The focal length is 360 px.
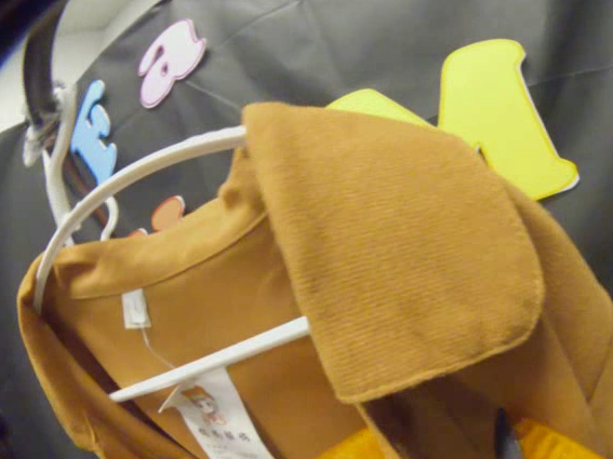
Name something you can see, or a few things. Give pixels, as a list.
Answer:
- hanger (132, 173)

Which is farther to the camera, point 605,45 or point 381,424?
point 605,45

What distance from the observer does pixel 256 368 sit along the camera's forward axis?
0.14 meters

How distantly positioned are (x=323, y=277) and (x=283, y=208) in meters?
0.02

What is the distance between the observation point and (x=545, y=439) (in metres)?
0.07

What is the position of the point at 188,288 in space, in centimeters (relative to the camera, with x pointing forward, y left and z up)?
(13.8, 5.1, -2.5)

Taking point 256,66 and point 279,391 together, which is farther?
point 256,66

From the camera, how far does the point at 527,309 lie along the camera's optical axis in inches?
2.74

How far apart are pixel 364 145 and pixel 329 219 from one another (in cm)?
2.6

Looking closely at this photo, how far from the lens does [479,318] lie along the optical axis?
0.227 feet

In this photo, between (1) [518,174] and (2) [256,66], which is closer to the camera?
(1) [518,174]

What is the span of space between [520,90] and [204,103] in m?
0.53

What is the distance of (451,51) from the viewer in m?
0.42

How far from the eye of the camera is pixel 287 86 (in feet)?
1.73

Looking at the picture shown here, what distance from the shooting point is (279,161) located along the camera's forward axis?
83 mm

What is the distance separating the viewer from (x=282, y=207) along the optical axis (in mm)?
77

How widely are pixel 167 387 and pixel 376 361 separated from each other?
13.6cm

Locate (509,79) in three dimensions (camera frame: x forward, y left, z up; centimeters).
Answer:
(38.9, -25.5, 25.8)
